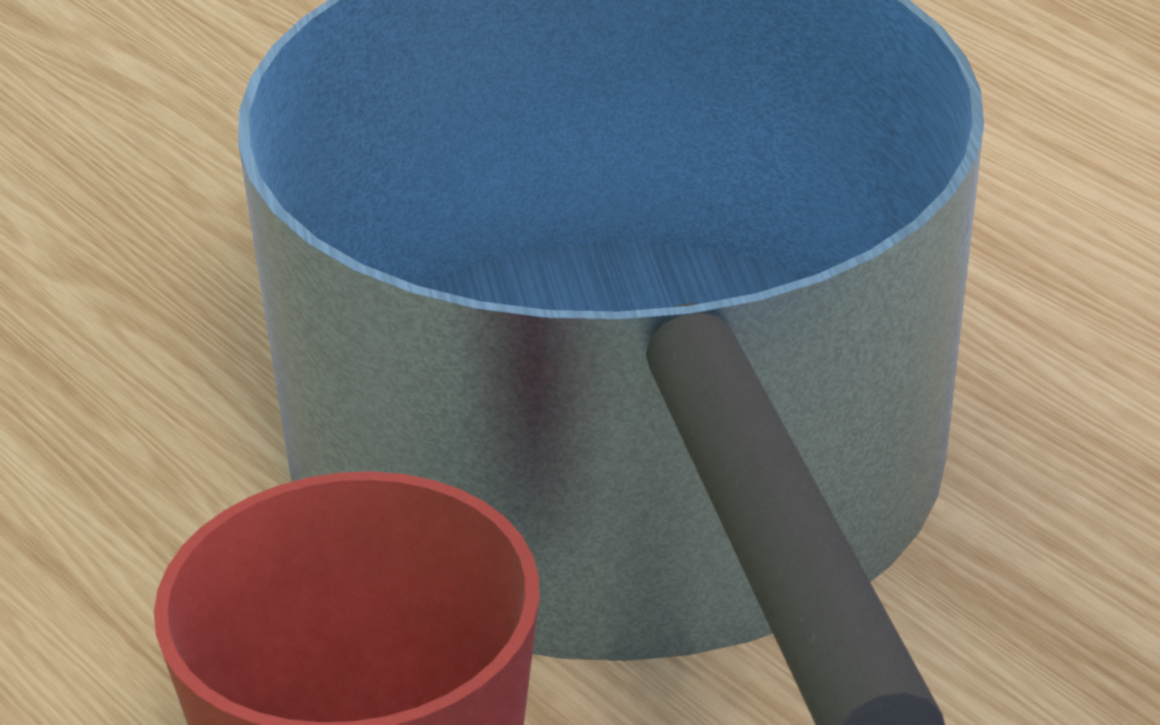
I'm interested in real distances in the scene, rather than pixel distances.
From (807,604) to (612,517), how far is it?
0.518 feet

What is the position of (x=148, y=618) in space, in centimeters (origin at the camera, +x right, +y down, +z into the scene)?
(-11.8, 7.0, 69.6)

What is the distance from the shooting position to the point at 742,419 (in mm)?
558

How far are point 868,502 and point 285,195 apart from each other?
189 mm

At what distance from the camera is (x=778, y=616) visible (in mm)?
500

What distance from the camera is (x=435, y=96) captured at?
0.777 m

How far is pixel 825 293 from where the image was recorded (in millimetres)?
619

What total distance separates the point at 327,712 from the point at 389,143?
0.220m

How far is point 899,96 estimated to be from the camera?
29.08 inches

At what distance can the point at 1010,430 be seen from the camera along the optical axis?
75.1 centimetres

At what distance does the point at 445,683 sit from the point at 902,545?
0.160 meters

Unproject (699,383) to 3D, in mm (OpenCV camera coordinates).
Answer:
(27, 5, 578)

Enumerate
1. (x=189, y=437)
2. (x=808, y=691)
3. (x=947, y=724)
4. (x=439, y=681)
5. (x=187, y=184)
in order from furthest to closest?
(x=187, y=184) > (x=189, y=437) > (x=947, y=724) > (x=439, y=681) > (x=808, y=691)

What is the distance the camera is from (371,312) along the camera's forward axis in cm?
63.0

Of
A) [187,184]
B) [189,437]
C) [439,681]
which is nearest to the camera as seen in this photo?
[439,681]

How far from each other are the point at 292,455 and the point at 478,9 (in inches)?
5.96

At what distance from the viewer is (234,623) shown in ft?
1.915

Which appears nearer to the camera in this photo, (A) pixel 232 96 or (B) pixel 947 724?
(B) pixel 947 724

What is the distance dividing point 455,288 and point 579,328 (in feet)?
0.673

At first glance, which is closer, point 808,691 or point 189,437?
point 808,691

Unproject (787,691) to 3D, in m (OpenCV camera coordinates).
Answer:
(0.055, 0.086, 0.667)

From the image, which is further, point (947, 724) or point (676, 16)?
point (676, 16)

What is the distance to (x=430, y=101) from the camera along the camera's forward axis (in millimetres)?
776
